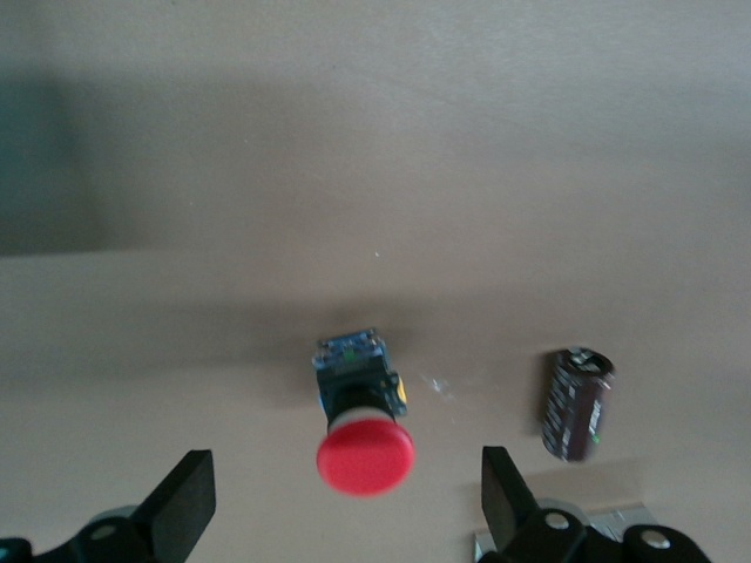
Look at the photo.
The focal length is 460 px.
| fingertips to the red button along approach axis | 0.9 cm. |
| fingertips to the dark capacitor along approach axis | 8.0 cm. |
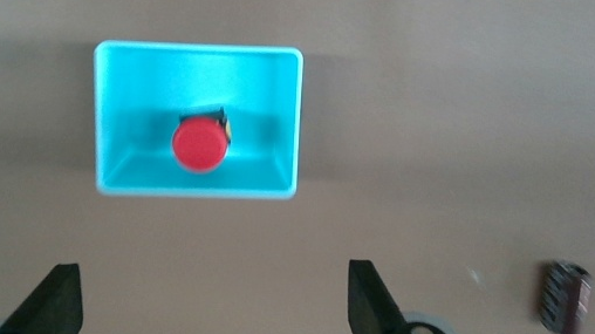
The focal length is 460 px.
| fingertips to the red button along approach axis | 14.9 cm. |
